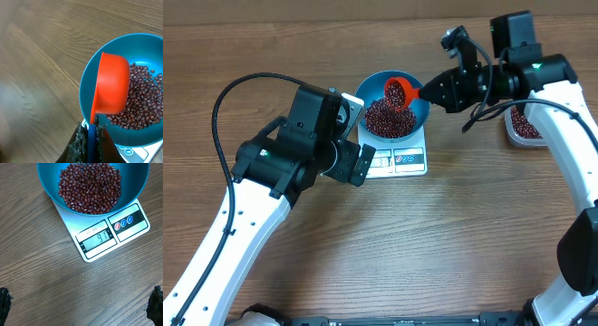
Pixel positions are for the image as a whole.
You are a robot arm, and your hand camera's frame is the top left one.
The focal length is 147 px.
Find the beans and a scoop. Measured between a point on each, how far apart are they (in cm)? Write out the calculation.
Beans: pixel (146, 99), depth ~ 24.5 cm
Scoop: pixel (111, 86), depth ~ 12.9 cm
Difference across the image ~ 7.7 cm
Depth difference = 24.5 - 12.9 = 11.6 cm
Distance = sqrt(difference across the image**2 + depth difference**2) = sqrt(7.7**2 + 11.6**2) = 13.9 cm
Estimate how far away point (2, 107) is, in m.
0.57
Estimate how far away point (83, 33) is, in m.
0.44
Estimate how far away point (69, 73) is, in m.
0.43
